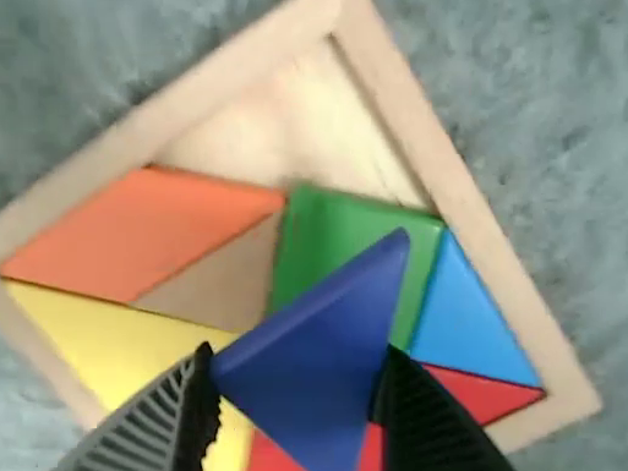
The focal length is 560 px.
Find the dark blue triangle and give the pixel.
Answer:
(317, 362)

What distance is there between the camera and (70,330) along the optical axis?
14.7 centimetres

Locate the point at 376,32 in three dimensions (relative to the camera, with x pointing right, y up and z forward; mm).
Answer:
(13, 41, 115)

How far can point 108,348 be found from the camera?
0.150 metres

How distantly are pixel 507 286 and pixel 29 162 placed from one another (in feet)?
0.393

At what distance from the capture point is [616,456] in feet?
0.567

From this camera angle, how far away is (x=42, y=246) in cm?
13.3

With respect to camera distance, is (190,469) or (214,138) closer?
(190,469)

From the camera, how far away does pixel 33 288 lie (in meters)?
0.140

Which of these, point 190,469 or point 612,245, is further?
point 612,245

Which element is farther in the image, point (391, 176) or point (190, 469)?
point (391, 176)

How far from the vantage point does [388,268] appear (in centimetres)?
10.1

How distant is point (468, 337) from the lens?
148mm

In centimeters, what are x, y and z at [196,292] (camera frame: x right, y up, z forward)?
(-3.0, -1.5, 14.3)

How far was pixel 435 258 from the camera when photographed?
0.453 ft

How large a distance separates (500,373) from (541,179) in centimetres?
5.5

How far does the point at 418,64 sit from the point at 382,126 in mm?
15

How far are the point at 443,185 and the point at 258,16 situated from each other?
0.055 meters
